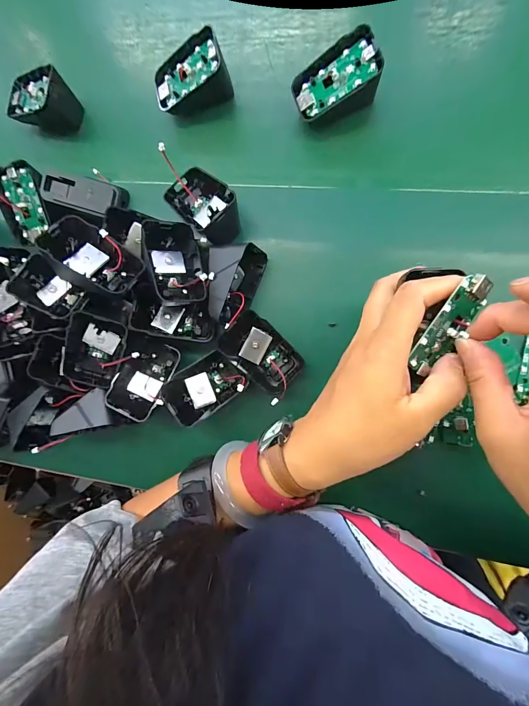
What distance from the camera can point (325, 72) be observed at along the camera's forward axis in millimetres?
272

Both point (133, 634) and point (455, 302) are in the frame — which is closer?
point (133, 634)

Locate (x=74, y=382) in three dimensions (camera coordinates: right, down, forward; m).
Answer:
(-0.169, 0.026, 0.292)

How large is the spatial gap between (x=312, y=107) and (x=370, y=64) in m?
0.051

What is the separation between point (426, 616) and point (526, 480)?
3.37 inches

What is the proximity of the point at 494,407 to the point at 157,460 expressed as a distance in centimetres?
28.9

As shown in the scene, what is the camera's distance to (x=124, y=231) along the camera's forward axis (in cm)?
28.2

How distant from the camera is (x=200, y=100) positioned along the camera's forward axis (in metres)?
0.307

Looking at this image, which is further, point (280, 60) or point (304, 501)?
point (280, 60)

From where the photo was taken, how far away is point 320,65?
0.273 metres

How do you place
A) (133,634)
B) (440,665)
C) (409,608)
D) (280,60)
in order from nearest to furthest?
1. (133,634)
2. (440,665)
3. (409,608)
4. (280,60)

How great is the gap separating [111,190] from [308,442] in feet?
0.929

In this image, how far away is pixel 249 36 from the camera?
31.2cm

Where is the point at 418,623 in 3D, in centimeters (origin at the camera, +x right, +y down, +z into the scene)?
(7.6, 13.4, 16.2)

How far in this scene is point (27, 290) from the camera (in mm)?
280

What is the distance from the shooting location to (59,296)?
28.5 cm

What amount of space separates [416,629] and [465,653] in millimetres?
23

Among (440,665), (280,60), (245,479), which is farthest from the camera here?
(280,60)

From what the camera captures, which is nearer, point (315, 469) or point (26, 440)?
point (315, 469)

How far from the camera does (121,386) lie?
0.953ft

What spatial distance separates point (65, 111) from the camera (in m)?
0.321

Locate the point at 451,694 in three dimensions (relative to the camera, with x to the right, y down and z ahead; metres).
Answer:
(0.079, 0.144, 0.139)

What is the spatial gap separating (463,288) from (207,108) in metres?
0.288
